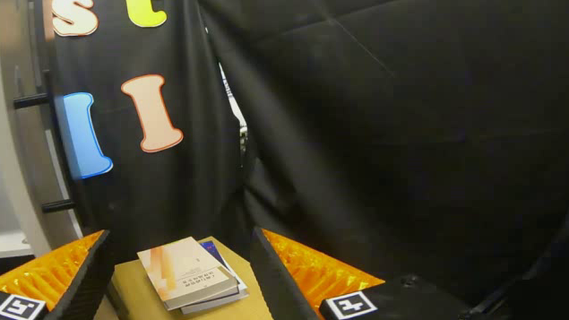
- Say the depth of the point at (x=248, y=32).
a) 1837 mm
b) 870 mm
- b)
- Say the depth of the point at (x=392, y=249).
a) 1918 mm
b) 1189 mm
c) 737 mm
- c)
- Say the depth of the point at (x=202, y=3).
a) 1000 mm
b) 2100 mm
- a)
